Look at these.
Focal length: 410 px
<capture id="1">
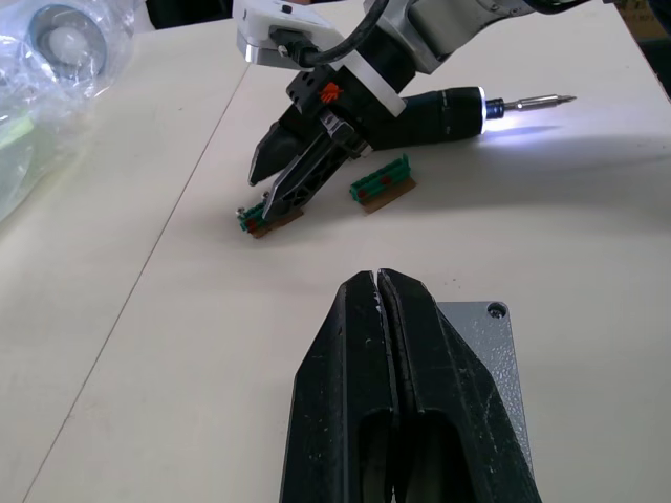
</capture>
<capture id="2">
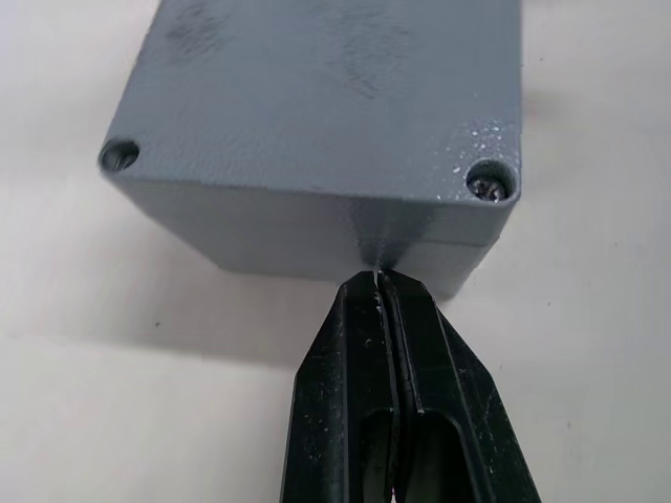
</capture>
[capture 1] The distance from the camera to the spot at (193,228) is 0.31 m.
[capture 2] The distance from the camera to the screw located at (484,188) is 0.07 m.
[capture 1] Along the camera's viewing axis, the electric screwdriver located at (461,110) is 0.30 m out.
